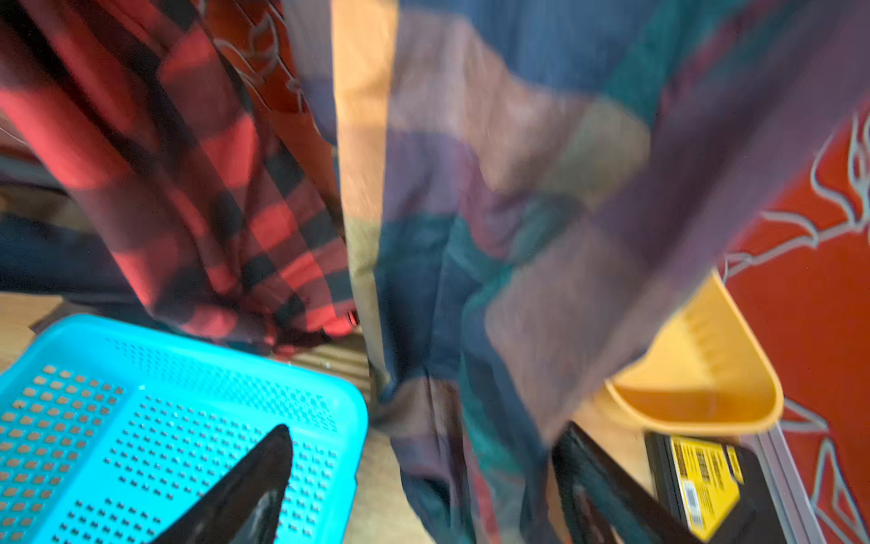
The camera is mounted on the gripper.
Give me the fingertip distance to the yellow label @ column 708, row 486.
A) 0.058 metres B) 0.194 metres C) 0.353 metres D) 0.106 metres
C

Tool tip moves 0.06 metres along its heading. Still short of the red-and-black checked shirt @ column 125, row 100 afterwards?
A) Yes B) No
A

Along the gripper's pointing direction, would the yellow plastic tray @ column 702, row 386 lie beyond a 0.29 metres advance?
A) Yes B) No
B

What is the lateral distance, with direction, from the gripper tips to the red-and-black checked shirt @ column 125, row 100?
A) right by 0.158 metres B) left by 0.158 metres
B

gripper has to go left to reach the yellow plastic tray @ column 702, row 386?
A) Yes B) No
B

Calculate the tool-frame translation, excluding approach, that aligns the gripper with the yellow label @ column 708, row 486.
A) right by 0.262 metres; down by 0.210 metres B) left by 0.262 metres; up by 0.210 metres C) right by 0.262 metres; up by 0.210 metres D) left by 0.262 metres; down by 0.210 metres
A

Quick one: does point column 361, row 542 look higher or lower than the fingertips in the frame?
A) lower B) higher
A

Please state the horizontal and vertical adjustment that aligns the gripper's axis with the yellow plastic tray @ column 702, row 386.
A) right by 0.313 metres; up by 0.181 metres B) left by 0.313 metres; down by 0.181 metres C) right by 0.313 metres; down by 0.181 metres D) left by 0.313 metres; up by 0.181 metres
C

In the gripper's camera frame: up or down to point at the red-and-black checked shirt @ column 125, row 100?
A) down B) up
B

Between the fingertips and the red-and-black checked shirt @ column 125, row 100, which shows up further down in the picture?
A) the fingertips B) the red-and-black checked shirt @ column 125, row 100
A

